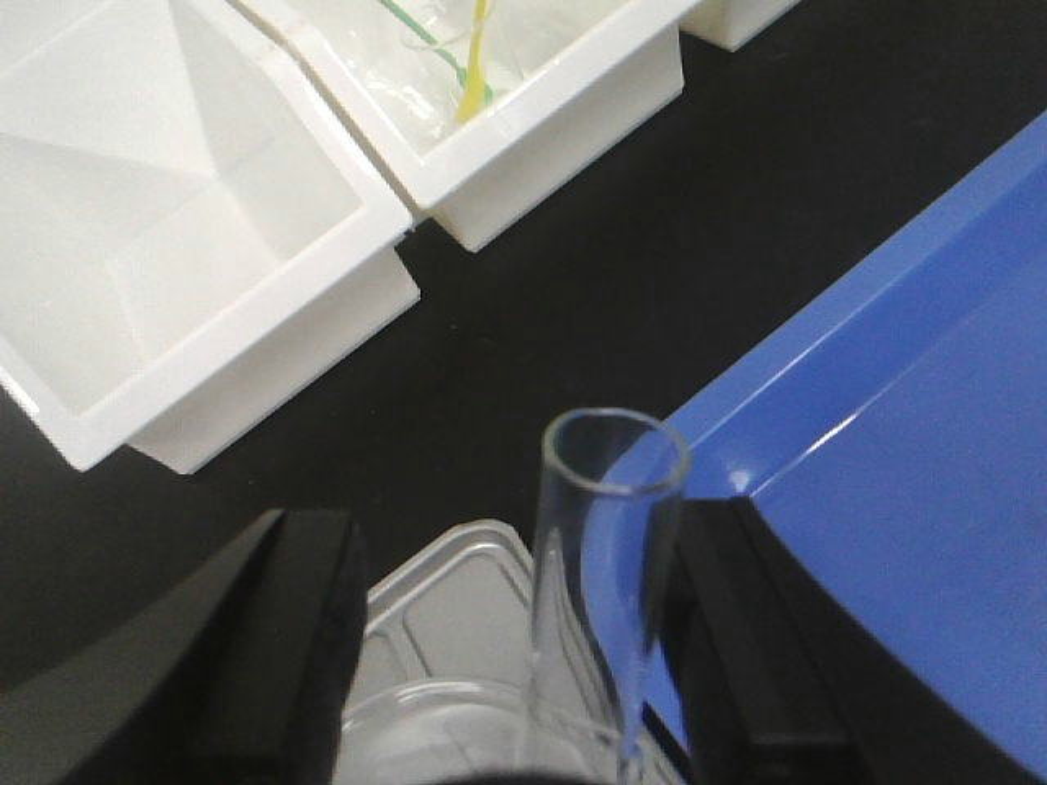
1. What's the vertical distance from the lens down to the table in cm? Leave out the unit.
24.0
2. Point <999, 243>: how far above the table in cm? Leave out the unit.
1.9
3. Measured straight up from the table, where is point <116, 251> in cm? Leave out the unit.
1.5
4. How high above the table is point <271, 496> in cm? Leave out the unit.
0.0
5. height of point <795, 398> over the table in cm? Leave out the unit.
2.2
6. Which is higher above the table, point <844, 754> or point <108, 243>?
point <844, 754>
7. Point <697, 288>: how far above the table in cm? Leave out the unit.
0.0
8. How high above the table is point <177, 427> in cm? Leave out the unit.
3.1
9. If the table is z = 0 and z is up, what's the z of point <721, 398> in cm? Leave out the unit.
3.2
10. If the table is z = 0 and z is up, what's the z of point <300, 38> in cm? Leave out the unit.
11.3
